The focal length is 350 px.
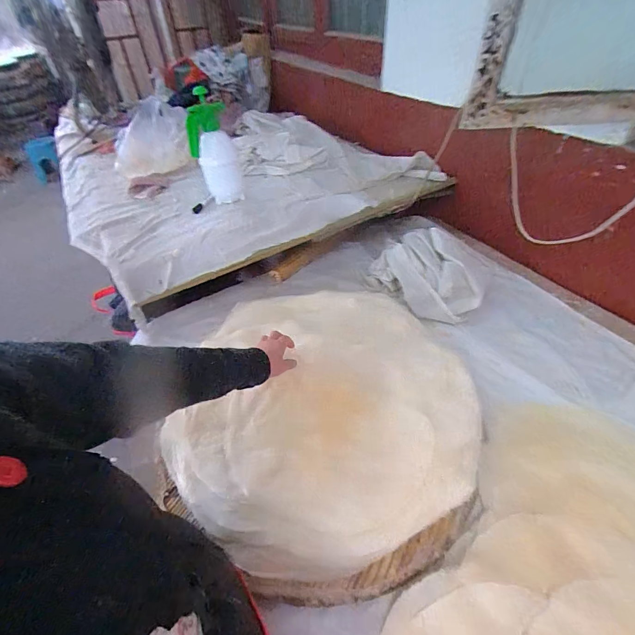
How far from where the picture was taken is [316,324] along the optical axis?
78.8 centimetres

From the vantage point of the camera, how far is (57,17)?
1.425 meters

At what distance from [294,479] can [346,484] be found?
0.084 metres

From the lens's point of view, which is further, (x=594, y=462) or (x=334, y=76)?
(x=334, y=76)

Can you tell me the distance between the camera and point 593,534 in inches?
20.41

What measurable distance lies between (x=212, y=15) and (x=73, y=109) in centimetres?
81.9

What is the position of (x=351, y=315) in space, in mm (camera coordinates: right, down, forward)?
(77, -4, 799)

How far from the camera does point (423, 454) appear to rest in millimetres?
575

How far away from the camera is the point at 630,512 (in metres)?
0.537

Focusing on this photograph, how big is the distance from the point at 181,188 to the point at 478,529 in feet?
3.749

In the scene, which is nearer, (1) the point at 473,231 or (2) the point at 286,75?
(1) the point at 473,231

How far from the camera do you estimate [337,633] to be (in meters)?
0.485

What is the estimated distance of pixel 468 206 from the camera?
1.087 meters

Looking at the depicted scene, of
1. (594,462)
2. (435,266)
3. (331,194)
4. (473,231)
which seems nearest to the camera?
(594,462)

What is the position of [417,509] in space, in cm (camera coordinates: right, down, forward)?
(14.9, 28.6, 52.1)

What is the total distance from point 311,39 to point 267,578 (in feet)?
5.591

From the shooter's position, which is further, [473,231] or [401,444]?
[473,231]

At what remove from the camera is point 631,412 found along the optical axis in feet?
2.153

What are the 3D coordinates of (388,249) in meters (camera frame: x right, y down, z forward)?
(0.191, -0.182, 0.938)

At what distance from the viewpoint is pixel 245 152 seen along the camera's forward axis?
1.155 metres

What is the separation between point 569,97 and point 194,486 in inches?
37.89

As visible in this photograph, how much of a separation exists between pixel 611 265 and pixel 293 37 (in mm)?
1436

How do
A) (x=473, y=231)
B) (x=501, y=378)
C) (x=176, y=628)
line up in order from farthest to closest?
(x=473, y=231)
(x=501, y=378)
(x=176, y=628)
